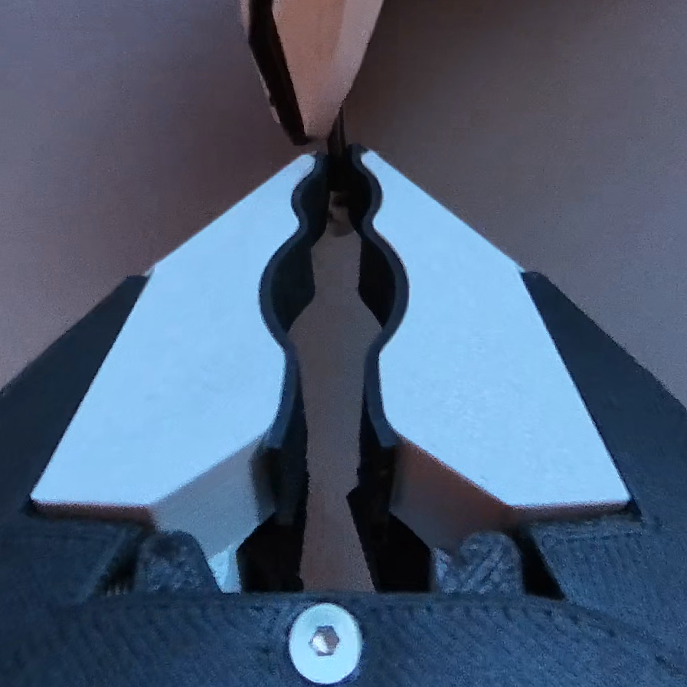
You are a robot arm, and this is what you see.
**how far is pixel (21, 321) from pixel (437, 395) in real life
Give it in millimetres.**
143

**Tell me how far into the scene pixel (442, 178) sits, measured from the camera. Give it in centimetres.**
16

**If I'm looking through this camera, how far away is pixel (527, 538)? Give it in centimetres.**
7

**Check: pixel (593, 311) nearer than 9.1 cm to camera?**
nope

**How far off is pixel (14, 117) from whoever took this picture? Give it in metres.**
0.17

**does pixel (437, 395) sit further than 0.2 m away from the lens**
nope

